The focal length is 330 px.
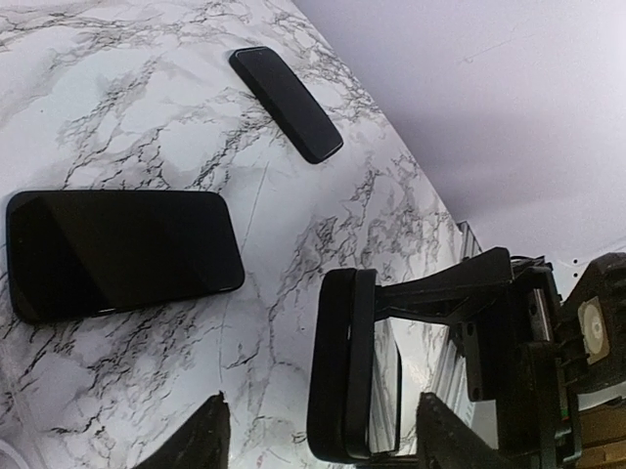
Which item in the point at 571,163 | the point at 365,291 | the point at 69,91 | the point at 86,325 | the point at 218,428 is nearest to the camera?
the point at 218,428

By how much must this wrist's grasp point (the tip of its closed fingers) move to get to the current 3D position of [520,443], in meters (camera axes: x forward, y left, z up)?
(0.018, -0.090, -0.038)

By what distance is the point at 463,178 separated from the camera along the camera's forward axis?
606 millimetres

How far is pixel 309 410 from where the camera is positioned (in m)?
0.096

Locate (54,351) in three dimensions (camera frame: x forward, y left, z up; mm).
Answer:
(123, 133, -55)

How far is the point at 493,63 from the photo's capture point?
18.50 inches

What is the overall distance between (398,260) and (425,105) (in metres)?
0.351

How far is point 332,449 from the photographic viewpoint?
0.293 ft

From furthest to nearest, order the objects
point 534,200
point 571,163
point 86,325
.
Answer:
1. point 534,200
2. point 571,163
3. point 86,325

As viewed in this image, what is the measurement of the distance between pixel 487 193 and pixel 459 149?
4.25 inches

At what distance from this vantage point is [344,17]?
1.753ft

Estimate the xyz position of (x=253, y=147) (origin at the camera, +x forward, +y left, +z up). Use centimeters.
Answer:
(27.9, 5.8, 8.3)

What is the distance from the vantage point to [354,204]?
14.04 inches

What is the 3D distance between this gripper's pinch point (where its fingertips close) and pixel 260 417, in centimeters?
12.1

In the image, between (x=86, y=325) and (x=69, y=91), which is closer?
(x=86, y=325)

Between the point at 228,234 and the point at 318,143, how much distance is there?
0.161m

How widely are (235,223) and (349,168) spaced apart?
0.615ft

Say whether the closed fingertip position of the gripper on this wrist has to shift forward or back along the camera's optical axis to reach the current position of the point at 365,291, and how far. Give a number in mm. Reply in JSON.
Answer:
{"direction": "forward", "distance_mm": 23}

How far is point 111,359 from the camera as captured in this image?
0.469ft

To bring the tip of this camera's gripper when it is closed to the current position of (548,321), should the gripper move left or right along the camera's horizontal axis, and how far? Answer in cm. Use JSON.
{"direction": "right", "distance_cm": 11.0}

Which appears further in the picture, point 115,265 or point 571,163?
point 571,163

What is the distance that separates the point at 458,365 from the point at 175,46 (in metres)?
0.499

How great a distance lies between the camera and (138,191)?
0.180m

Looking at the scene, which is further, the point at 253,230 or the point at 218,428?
the point at 253,230

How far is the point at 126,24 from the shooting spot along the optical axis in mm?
220

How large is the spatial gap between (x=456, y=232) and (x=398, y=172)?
18.2cm

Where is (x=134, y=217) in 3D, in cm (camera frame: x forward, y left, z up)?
(17.3, 10.8, 1.4)
